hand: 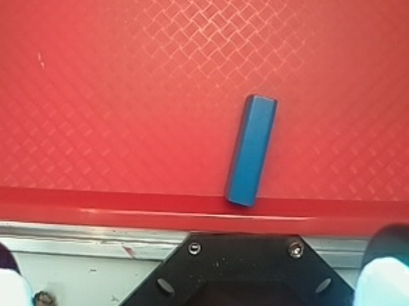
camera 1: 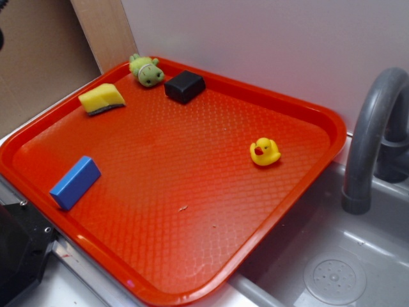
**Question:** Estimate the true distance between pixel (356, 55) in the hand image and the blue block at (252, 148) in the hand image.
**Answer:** 3.6 inches

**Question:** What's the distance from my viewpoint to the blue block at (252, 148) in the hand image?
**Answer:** 10.0 inches

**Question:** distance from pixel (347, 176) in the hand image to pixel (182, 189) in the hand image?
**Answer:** 4.0 inches

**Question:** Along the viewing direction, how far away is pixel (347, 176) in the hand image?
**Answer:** 11.0 inches

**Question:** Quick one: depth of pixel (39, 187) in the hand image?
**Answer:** 11.0 inches

